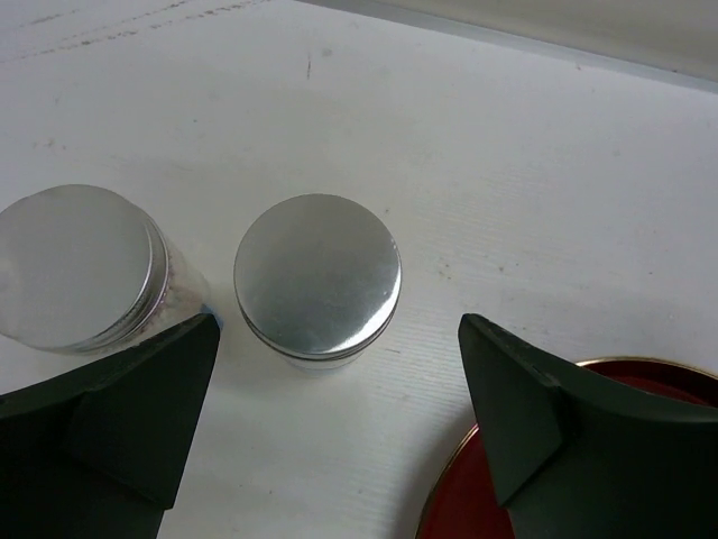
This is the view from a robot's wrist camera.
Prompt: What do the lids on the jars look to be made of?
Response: Shiny metal, probably aluminium

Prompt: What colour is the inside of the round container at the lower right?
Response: Dark red

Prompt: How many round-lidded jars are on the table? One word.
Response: Two

Prompt: Looking at this frame, how far are the fingertips from the spot located at 450,505 (meters)?
Response: 0.181 metres.

